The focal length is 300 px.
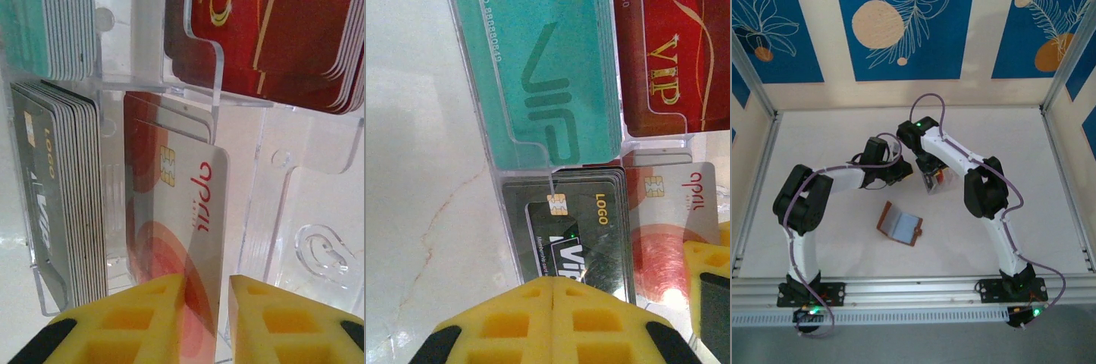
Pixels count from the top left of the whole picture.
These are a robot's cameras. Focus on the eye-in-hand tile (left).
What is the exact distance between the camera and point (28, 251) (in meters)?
0.150

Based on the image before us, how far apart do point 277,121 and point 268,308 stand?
0.418 ft

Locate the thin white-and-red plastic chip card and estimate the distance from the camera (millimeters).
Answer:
(182, 220), 86 millimeters

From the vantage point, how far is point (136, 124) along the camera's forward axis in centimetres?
10.3

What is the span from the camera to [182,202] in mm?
85

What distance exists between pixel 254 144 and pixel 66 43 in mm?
118

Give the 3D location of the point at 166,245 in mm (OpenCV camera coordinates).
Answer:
(-5, 20, 96)

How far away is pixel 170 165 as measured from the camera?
0.088m

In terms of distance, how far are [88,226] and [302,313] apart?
7.2 cm

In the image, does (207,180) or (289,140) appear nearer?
(207,180)

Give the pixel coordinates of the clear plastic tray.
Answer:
(318, 190)

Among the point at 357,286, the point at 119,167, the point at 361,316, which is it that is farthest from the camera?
the point at 361,316

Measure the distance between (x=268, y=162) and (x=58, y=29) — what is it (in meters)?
0.136

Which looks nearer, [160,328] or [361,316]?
[160,328]

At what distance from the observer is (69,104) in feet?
0.282

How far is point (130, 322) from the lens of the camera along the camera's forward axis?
0.072 m

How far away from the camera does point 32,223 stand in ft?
0.457

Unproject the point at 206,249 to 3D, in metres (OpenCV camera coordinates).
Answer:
(0.006, 0.018, 0.079)

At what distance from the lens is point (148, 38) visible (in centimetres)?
12.6
